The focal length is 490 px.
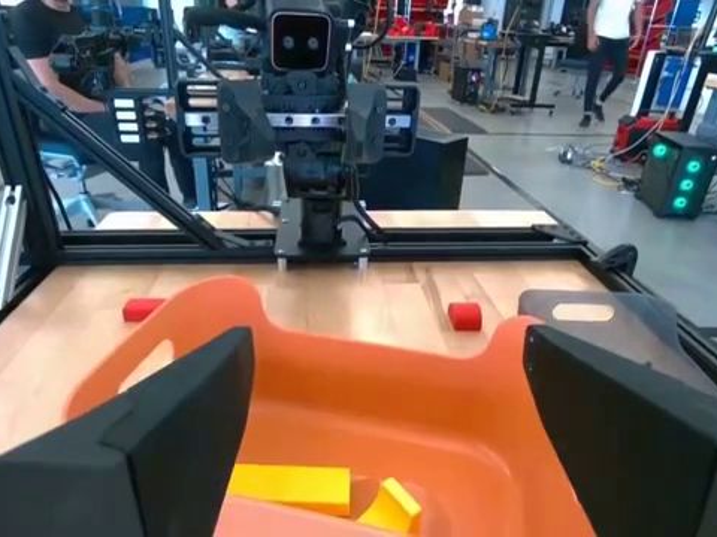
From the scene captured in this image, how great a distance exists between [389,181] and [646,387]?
247.1cm

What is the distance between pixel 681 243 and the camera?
284.8 cm

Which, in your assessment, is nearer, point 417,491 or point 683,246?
point 417,491

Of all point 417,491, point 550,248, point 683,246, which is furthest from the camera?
point 683,246

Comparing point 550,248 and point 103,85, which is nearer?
point 550,248

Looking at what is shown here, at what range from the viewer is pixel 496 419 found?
1.168 ft

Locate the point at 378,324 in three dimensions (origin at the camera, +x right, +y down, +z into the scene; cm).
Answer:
(2.2, 6.0, 52.6)

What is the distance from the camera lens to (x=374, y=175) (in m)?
2.511

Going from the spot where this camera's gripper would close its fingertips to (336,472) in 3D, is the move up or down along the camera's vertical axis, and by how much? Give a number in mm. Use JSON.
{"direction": "down", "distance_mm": 116}

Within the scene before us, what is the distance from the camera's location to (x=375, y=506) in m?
0.308

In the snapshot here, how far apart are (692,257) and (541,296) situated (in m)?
2.826

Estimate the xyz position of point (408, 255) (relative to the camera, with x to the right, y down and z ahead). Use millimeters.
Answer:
(67, -17, 654)

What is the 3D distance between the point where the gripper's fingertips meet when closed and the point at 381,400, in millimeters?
284

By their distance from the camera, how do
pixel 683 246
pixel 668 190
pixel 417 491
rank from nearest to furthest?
pixel 417 491
pixel 683 246
pixel 668 190

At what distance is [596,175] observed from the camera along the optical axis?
390.0 cm

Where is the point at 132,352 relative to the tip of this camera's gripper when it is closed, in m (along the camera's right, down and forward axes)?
(-0.148, 0.034, 0.185)

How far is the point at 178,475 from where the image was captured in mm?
67

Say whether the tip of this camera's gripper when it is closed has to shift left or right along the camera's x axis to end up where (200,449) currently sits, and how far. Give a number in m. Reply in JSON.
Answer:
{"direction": "left", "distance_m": 0.033}

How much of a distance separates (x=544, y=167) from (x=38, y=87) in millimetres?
4011

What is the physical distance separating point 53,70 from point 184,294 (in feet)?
5.407

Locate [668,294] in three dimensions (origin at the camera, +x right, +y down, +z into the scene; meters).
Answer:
(1.487, 0.125, 2.322)

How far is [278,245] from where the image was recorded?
63.0cm

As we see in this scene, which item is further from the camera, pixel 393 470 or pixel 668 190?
pixel 668 190

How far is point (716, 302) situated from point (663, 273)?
0.282 meters

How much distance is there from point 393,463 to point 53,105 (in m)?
0.514

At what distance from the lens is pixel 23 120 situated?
52.9 cm

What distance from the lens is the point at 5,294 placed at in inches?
20.73
